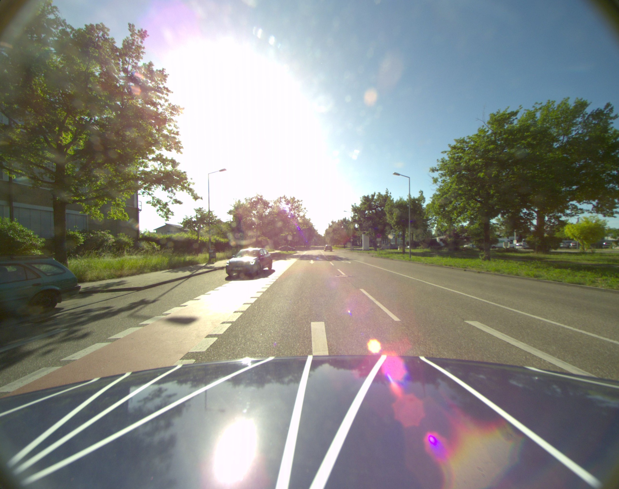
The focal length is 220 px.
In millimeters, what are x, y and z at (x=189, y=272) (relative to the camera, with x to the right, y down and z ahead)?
(-7721, 1600, 13912)

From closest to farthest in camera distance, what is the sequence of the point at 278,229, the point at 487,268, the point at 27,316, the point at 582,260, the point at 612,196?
the point at 27,316
the point at 487,268
the point at 612,196
the point at 582,260
the point at 278,229

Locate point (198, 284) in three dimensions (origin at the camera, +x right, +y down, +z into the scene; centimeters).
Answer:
(-518, 173, 1006)

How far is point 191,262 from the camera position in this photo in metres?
17.5

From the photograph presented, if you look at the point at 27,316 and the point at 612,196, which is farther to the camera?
the point at 612,196

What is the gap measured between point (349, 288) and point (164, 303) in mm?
6106

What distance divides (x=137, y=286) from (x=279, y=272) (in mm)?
6822

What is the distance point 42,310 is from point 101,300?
186 cm

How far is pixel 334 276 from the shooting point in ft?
36.8

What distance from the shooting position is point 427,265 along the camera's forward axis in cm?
1715

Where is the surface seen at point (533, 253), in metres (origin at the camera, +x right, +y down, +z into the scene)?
(20.53, 0.63, 20.05)

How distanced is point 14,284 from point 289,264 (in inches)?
553

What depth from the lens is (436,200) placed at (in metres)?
17.0

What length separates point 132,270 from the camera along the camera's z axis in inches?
485

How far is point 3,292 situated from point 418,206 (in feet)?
98.9

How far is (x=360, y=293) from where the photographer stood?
7289 millimetres

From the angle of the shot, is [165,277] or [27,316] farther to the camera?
[165,277]

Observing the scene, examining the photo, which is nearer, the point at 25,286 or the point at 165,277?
the point at 25,286

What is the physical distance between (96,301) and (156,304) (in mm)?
2384

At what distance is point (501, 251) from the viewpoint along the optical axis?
2452cm

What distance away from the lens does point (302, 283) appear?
9.40m

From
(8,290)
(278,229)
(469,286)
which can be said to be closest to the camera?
(8,290)

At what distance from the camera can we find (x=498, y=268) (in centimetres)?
1246
